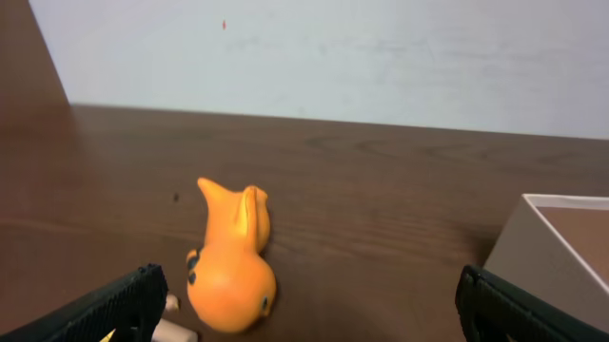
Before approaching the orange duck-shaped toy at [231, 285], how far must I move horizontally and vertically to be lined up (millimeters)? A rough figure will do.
52 millimetres left; 97 millimetres down
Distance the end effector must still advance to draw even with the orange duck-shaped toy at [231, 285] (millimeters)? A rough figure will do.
89 millimetres
